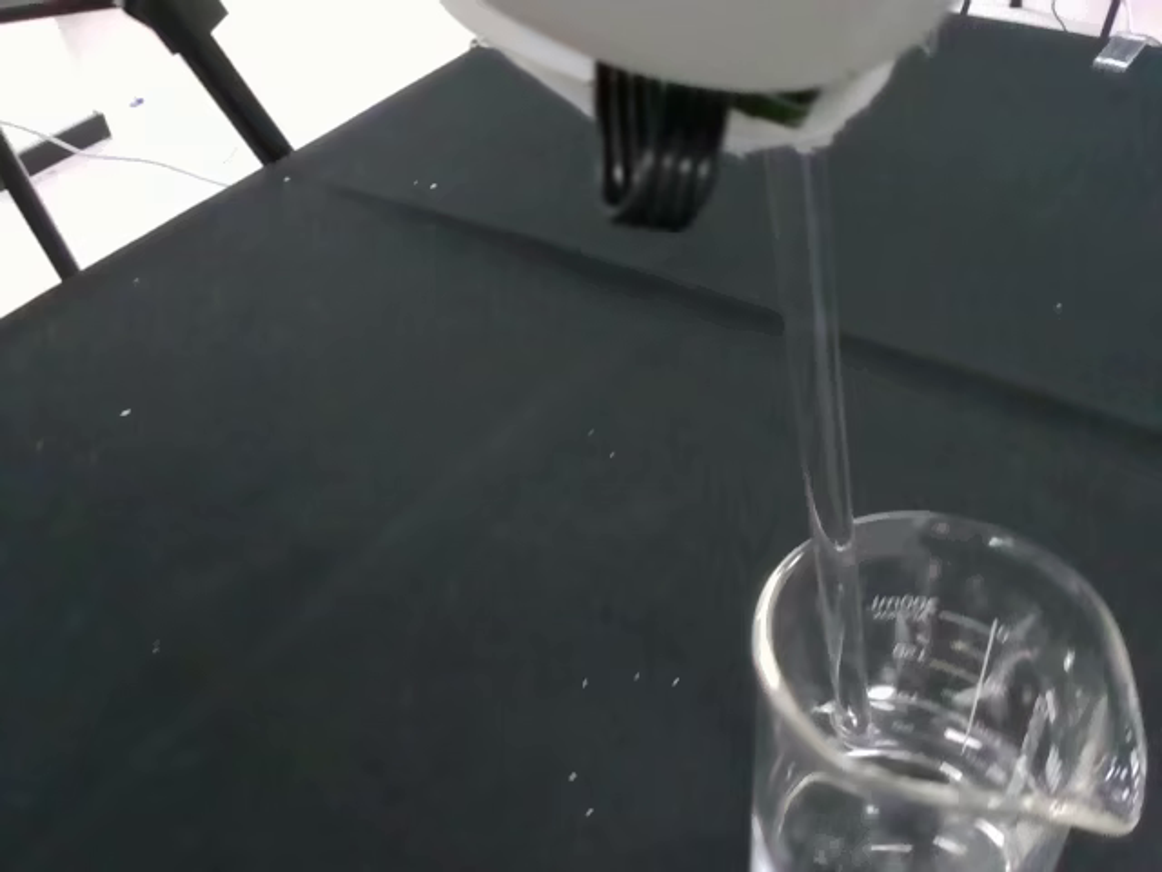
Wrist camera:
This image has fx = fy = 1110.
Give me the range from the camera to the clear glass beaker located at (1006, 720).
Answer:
approximately 24.6 cm
